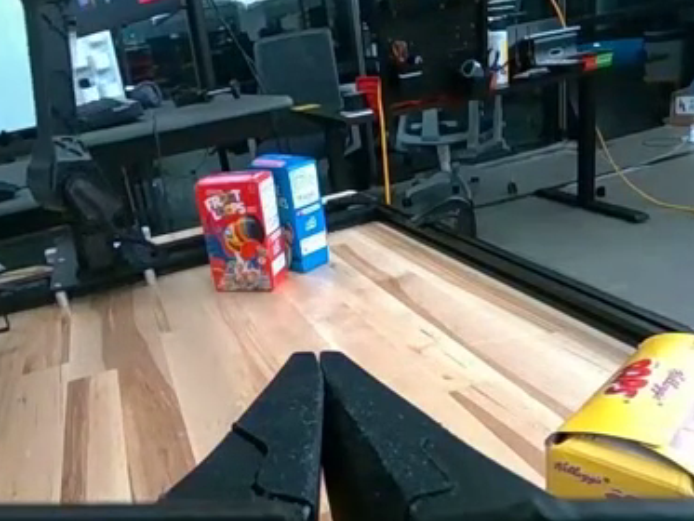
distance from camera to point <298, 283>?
661 mm
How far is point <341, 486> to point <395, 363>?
402 mm
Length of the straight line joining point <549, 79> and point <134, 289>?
2622 mm
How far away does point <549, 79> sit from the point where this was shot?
2892 mm
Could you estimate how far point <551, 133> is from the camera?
4036 mm
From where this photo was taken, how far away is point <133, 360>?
531 mm
